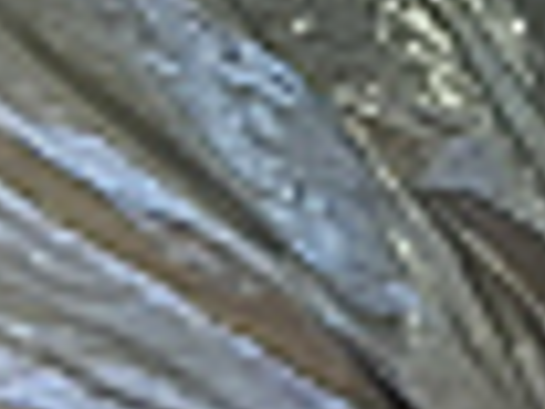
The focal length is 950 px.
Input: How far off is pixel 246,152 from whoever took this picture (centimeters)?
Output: 14.2 cm.
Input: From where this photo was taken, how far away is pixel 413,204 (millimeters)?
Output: 141 mm.
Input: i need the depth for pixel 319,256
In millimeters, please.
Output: 135 mm.
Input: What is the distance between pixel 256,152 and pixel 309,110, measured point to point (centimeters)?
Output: 1.1 cm.
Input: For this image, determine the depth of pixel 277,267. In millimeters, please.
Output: 134 mm.
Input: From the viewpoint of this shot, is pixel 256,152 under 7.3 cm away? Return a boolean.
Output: False
